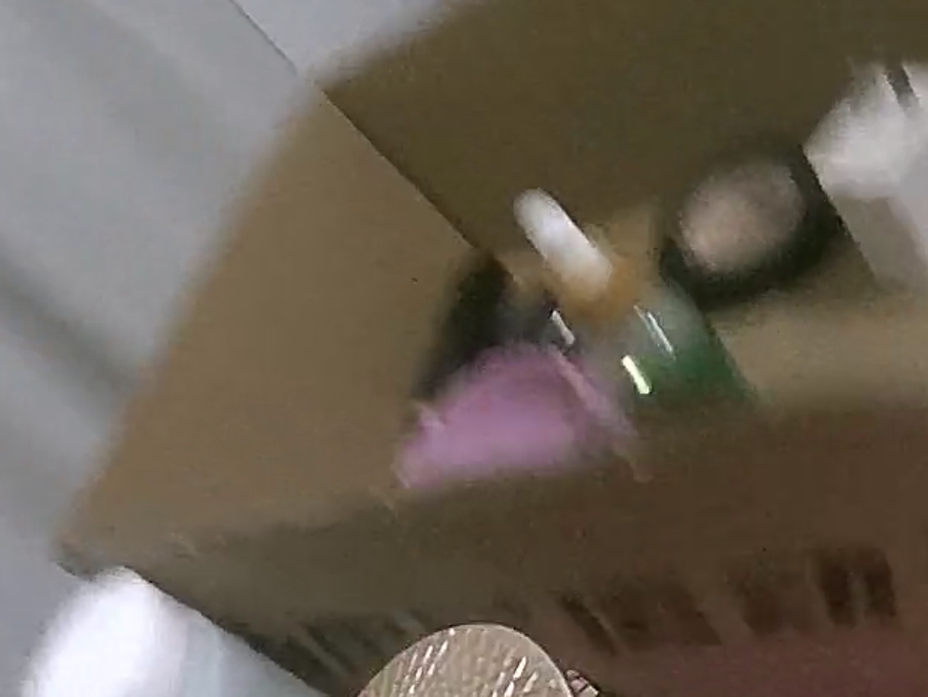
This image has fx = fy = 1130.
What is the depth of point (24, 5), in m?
1.175
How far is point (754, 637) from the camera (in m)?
0.227
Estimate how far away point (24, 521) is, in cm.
119.7
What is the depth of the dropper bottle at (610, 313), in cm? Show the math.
True size ≈ 2.5 cm
Endpoints: (573, 342), (654, 279)
Size in the image = √((654 − 573)² + (342 − 279)²) = 103 px
Distance = focal length × true size / size in the image = 1130 × 2.5 / 103 = 27.4 cm
